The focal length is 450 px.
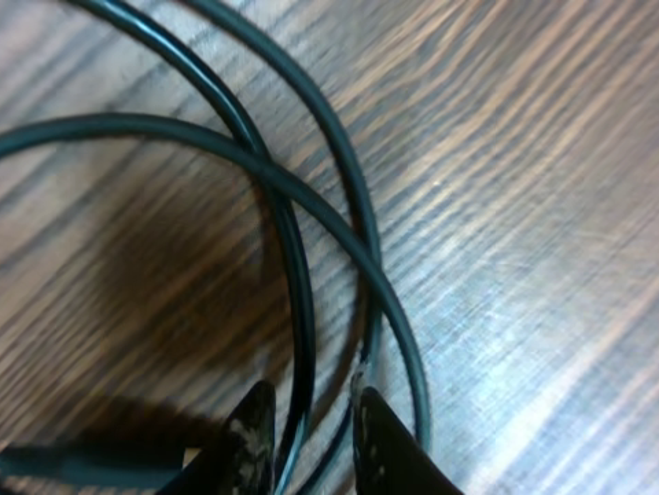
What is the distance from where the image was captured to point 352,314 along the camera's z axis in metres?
0.109

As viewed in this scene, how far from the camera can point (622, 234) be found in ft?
0.386

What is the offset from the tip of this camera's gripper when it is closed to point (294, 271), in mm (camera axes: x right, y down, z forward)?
(-5, -28, 8)

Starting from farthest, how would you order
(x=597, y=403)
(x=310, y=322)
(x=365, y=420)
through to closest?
(x=597, y=403), (x=310, y=322), (x=365, y=420)

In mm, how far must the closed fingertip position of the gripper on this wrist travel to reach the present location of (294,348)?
17

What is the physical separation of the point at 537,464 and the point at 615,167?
0.285 feet

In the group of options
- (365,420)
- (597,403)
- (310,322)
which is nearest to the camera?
(365,420)

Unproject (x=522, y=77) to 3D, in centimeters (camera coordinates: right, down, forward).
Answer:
(4.4, -3.9, 10.3)

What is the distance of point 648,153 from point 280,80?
9.4 cm

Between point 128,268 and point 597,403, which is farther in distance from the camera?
point 597,403

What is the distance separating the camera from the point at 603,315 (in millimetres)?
123

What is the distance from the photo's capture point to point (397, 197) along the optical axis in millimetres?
104

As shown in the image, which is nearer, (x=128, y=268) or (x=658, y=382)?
(x=128, y=268)

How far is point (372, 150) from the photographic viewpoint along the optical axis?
3.96 inches

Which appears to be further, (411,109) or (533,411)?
(533,411)

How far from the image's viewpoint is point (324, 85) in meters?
0.095

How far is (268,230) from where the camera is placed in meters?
0.101

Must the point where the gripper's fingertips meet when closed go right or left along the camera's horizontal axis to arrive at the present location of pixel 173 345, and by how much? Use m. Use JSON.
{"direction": "left", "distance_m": 0.034}

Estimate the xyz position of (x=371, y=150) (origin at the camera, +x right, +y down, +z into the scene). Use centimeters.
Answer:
(0.9, -2.2, 10.1)

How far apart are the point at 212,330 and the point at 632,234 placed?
11.1cm

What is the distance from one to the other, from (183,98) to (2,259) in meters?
0.051

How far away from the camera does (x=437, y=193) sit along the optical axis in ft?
0.347

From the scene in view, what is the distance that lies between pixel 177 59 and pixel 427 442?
112mm

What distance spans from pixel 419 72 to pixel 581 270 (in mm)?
67

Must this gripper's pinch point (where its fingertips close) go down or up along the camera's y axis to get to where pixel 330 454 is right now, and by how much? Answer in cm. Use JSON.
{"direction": "down", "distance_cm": 2.0}

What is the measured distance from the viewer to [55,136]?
3.45 inches

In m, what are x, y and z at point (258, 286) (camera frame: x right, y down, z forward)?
(-0.016, 0.009, 0.103)
